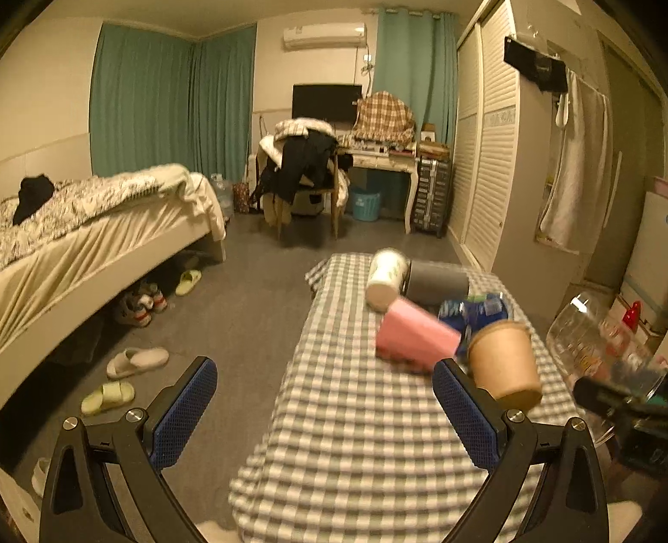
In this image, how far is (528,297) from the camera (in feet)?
4.10

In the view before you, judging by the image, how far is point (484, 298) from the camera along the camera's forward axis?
13.14 inches

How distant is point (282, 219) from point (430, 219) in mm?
1328

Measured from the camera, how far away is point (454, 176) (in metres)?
2.30

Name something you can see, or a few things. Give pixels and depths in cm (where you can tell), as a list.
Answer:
- glass cup (600, 334)
- table (355, 441): 21.3 cm
- pink cup (415, 339): 28.8 cm
- brown cup (505, 360): 22.1 cm
- grey cup (437, 283): 38.9 cm
- white cup (385, 279): 39.2 cm

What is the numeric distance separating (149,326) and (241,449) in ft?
2.59

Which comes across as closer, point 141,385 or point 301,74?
point 141,385

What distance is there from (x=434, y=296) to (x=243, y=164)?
3.19m

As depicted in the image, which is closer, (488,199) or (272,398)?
(272,398)

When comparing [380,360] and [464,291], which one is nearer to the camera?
[380,360]

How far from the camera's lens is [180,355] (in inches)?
35.71

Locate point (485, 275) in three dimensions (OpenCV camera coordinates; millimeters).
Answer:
(355, 5, 546)

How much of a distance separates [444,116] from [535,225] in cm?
174.1

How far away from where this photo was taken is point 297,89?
7.698 feet

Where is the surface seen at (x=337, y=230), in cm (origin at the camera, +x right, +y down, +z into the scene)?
(2.6, -32.6, 211.2)

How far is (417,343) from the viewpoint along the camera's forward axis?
0.941 ft

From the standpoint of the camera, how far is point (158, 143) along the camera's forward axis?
2.38 meters

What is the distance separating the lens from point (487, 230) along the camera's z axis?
146.2 centimetres
